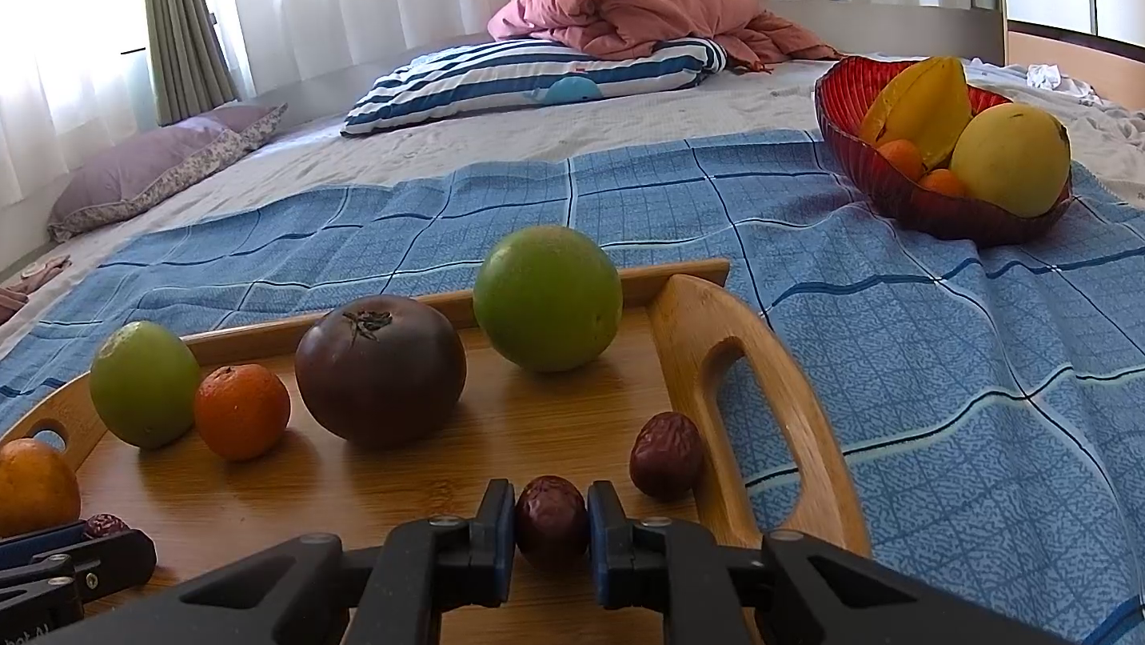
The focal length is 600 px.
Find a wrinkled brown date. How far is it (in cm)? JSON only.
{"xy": [667, 454], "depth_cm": 17.4}
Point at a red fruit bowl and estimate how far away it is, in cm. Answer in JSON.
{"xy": [844, 94], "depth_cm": 40.3}
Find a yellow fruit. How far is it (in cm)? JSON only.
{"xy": [1013, 151], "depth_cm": 27.6}
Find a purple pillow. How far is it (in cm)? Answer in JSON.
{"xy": [138, 173], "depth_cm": 102.7}
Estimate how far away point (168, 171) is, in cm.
109.3
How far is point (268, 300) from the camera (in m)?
0.373
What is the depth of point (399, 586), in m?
0.073
